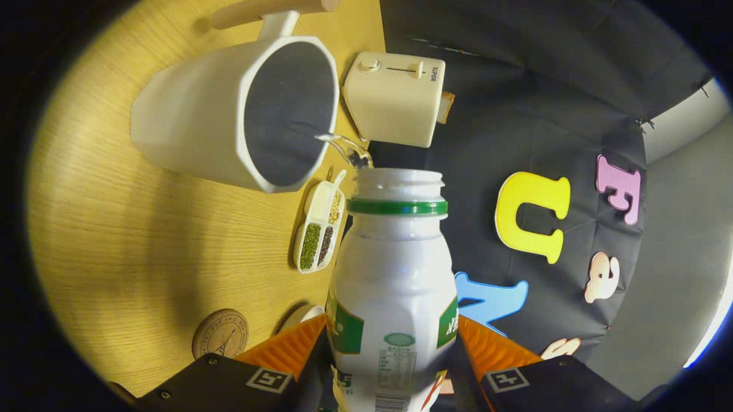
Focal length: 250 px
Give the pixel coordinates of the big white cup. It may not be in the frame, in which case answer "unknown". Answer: (235, 113)
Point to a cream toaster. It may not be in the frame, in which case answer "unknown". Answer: (394, 98)
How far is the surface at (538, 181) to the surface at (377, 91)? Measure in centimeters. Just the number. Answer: 60.9
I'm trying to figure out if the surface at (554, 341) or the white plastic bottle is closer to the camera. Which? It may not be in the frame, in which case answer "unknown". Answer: white plastic bottle
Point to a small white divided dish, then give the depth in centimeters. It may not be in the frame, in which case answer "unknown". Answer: (320, 227), 39.0 centimetres
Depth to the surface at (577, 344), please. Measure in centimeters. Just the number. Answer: 54.5
